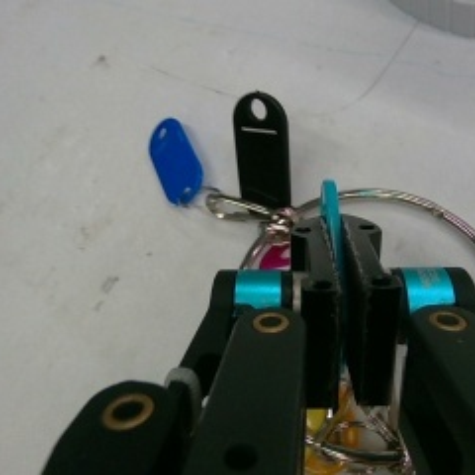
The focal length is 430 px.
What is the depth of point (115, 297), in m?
0.174
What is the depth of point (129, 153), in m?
0.207
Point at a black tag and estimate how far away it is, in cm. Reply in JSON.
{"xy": [262, 143], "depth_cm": 14.5}
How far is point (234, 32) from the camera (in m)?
0.217
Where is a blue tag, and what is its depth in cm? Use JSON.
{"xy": [175, 161], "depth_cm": 18.4}
